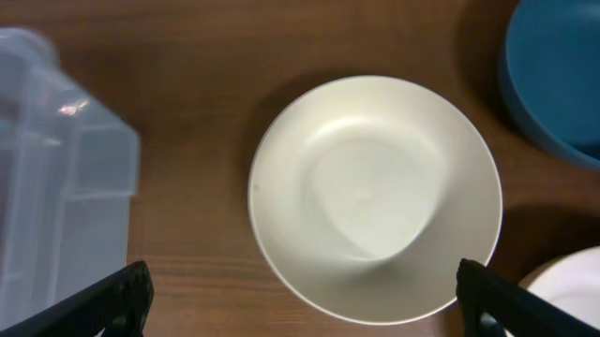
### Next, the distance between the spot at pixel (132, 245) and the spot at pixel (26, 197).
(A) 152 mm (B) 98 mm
B

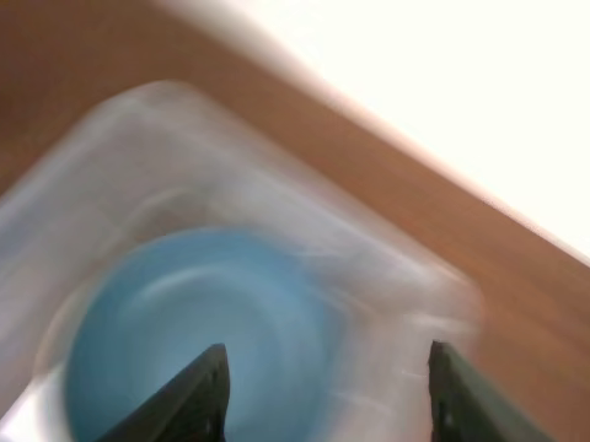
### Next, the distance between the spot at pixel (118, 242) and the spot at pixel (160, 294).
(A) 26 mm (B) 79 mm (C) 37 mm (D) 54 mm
B

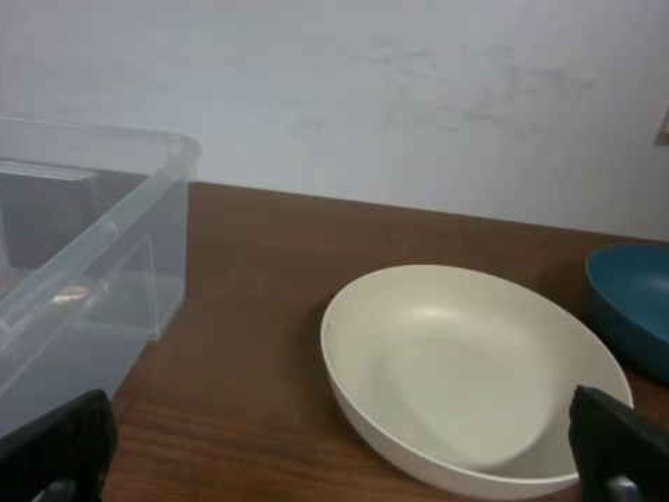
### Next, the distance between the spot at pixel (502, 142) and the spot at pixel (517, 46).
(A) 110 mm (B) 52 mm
A

